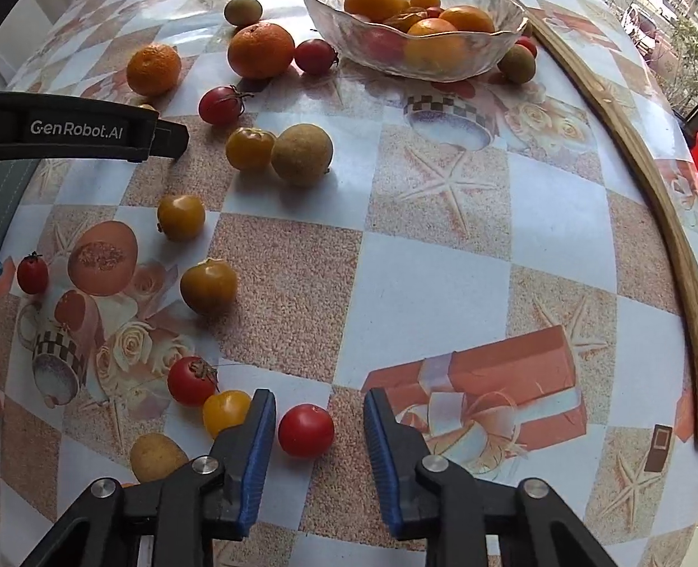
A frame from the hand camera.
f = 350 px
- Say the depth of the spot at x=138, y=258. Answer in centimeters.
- About 14 cm
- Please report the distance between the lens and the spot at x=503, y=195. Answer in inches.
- About 6 in
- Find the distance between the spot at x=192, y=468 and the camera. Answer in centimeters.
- About 7 cm
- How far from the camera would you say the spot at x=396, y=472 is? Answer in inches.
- About 3 in
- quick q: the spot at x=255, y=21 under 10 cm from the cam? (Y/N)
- N
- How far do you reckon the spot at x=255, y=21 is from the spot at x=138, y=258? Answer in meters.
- About 0.19 m
